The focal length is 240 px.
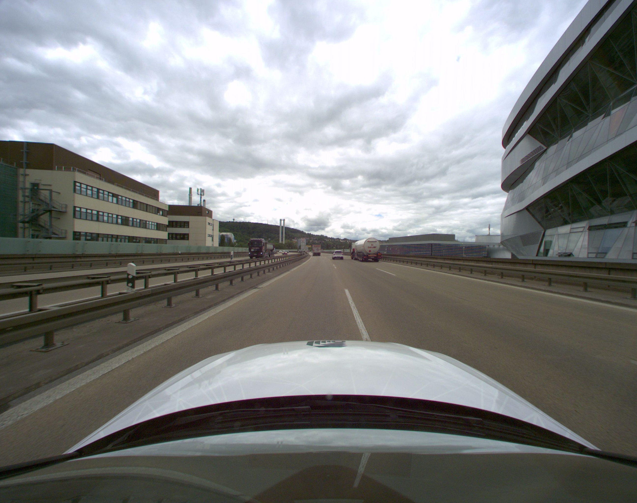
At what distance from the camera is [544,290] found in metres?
9.03

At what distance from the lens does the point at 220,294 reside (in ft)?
26.8

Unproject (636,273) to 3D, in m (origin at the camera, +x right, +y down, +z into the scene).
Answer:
(10.25, 0.76, 7.80)

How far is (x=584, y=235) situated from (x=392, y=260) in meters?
26.1

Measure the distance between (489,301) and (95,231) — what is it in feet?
200

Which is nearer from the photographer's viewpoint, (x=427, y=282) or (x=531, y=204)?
(x=427, y=282)

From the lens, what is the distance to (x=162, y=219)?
6774 centimetres

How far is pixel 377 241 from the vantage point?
105 feet

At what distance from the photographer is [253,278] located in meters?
12.8

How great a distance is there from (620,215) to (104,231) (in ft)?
264

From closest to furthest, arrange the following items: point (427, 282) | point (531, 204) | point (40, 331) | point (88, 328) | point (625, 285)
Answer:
point (40, 331) < point (88, 328) < point (625, 285) < point (427, 282) < point (531, 204)

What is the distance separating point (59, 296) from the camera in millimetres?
6997

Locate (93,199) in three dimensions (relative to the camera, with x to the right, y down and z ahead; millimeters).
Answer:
(-42575, -9200, 44130)

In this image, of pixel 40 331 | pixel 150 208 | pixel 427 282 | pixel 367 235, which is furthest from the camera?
pixel 150 208

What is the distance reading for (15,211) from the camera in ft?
127

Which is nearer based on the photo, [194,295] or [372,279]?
[194,295]

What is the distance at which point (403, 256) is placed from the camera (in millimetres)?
31509

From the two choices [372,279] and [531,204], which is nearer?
[372,279]

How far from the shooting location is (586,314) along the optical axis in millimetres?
5591

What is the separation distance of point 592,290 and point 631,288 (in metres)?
1.14

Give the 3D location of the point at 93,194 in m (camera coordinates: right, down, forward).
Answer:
(-43.44, -10.34, 45.02)

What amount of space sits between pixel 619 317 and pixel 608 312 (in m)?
0.61

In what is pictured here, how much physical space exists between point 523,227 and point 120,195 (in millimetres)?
83671
